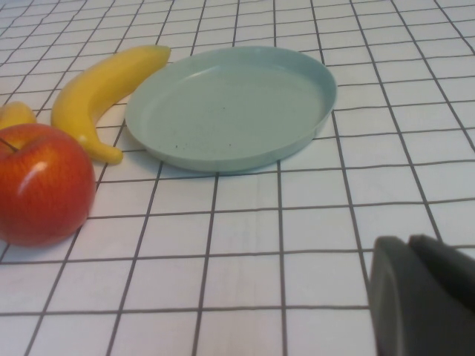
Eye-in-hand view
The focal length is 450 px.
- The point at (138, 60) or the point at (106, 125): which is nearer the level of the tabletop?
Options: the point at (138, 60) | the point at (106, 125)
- the point at (106, 125)
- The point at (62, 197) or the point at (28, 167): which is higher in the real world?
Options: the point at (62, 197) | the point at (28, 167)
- the point at (28, 167)
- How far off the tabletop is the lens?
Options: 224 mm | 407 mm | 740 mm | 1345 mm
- 224 mm
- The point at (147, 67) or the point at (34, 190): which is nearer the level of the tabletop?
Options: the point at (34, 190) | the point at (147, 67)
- the point at (147, 67)
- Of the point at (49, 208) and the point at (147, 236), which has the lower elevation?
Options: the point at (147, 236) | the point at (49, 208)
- the point at (147, 236)
